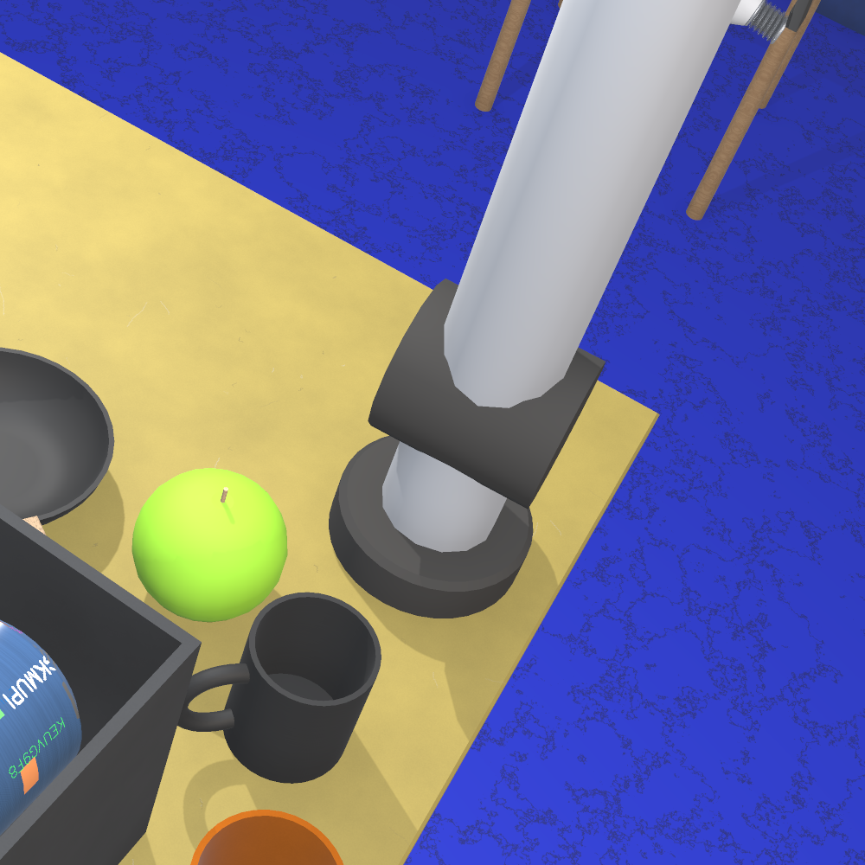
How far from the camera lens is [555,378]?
85.0cm

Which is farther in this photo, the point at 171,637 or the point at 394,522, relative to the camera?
the point at 394,522

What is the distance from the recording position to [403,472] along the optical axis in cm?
92.7

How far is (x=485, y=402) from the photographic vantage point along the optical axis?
2.800ft

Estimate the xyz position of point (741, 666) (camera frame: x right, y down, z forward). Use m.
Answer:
(0.379, 0.287, 2.022)

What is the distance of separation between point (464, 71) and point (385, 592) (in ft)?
6.18

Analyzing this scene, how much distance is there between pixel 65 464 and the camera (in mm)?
952

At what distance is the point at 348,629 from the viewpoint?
0.86 metres

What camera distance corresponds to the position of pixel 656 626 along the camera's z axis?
202.8 centimetres

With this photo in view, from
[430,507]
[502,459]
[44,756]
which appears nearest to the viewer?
[44,756]

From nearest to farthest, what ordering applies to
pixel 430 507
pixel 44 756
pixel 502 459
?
1. pixel 44 756
2. pixel 502 459
3. pixel 430 507

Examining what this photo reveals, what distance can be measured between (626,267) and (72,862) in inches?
73.35

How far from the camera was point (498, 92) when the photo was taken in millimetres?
2685

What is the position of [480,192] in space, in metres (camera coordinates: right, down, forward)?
(0.073, -0.364, 2.500)

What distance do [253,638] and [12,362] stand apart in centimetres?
25.5

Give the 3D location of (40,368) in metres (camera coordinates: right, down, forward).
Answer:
(-0.230, -0.037, 0.966)

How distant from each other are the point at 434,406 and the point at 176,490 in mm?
145

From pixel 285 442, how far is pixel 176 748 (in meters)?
0.23

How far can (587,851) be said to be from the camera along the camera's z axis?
179.2cm

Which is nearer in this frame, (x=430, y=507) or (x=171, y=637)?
(x=171, y=637)

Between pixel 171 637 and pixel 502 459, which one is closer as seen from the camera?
pixel 171 637

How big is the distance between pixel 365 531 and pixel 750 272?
1720 mm

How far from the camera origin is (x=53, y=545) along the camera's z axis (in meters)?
0.71
